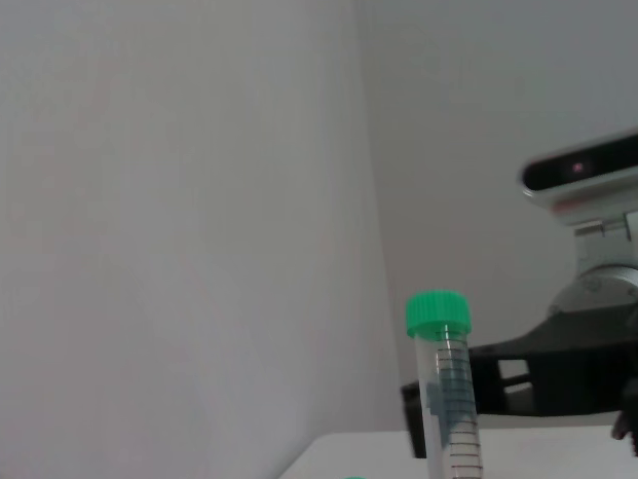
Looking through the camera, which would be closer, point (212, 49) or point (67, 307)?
point (67, 307)

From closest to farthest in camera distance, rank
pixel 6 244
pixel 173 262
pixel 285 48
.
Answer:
pixel 6 244
pixel 173 262
pixel 285 48

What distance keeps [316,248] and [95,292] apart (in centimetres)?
41.7

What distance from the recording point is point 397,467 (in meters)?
0.65

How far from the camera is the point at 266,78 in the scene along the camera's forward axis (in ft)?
2.33

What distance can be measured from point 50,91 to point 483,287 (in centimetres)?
76.7

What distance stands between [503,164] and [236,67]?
0.51 metres

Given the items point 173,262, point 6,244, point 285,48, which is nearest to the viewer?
point 6,244

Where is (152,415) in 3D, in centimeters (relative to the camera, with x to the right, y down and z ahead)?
(-12.2, 13.0, 46.2)

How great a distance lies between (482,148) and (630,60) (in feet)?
0.78

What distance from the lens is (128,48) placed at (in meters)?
0.48

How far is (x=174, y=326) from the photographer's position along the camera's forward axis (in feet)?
1.64

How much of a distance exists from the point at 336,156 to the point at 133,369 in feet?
1.72

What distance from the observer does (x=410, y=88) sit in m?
1.01

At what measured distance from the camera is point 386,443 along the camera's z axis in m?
0.71

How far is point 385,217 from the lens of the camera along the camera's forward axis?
1.04 meters

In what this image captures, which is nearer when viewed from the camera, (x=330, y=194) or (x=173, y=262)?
(x=173, y=262)

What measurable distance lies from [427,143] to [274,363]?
0.50 meters

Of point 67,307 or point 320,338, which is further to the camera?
point 320,338

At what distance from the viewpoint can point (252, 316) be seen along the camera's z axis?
636 millimetres

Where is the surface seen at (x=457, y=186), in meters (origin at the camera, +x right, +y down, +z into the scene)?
(0.222, -0.085, 1.007)

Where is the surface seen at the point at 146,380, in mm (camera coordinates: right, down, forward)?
(-126, 104, 459)

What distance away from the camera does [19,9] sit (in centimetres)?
38.5
